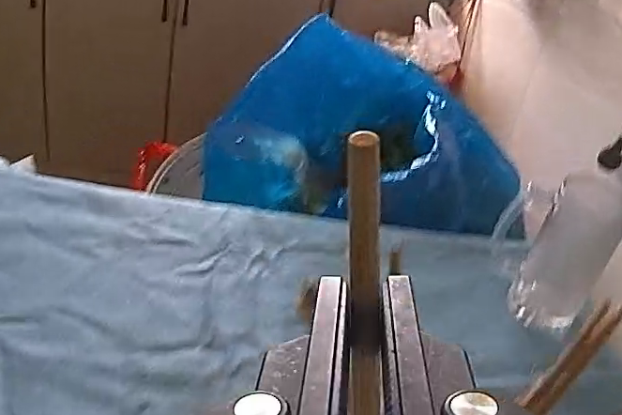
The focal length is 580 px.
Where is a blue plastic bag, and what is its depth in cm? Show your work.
Position in the image: (274, 149)
Endpoints: (231, 104), (490, 137)
Span in pixels = √((490 − 231)² + (137 − 104)²) = 261 px
Real span ≈ 39.1 cm
Depth = focal length × real span / span in pixels = 580 × 39.1 / 261 = 86.9 cm
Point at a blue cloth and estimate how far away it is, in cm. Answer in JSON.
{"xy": [60, 311], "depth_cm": 43.1}
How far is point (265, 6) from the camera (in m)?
1.43
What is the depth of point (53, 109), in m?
1.48
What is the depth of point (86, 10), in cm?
135.0
